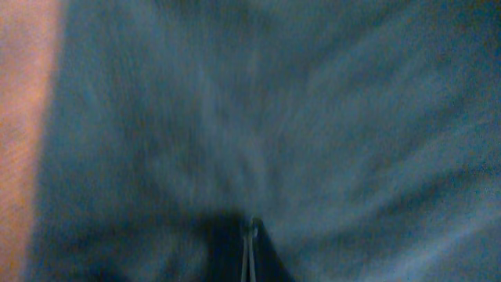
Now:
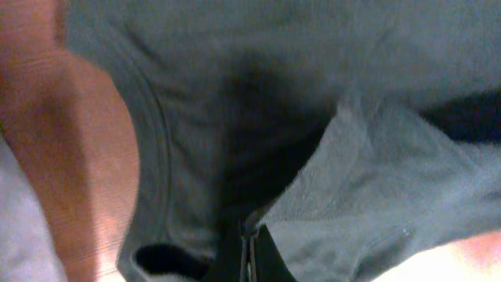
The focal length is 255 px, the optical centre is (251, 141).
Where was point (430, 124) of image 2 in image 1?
out of view
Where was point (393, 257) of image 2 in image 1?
out of view
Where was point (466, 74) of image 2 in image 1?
out of view
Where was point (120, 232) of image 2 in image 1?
out of view
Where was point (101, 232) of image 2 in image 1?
out of view
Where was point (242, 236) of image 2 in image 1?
on the gripper
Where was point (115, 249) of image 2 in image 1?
out of view
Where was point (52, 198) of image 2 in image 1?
out of view
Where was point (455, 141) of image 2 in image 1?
out of view
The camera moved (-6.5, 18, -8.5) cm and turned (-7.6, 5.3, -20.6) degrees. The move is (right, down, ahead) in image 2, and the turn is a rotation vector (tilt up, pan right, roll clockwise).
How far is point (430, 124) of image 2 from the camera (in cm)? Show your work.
Same point in image 1: out of view, so can't triangulate
Depth ≈ 22.4 cm
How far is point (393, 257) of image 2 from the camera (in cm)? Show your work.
Same point in image 1: out of view, so can't triangulate
Depth ≈ 23.3 cm
